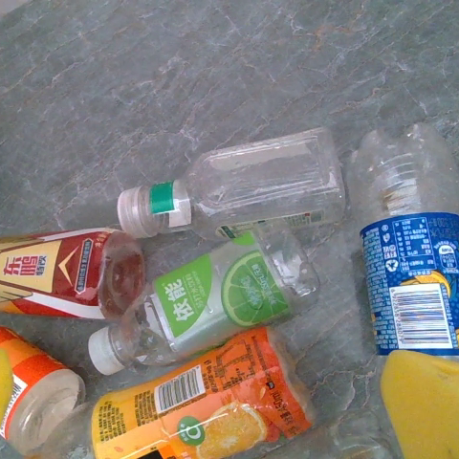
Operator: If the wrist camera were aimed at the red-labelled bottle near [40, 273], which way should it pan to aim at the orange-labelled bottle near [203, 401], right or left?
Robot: right
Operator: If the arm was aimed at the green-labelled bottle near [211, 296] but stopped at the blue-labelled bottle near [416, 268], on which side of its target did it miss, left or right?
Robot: right
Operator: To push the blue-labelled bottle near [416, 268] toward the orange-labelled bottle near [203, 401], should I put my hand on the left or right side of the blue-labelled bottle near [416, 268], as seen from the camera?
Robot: right
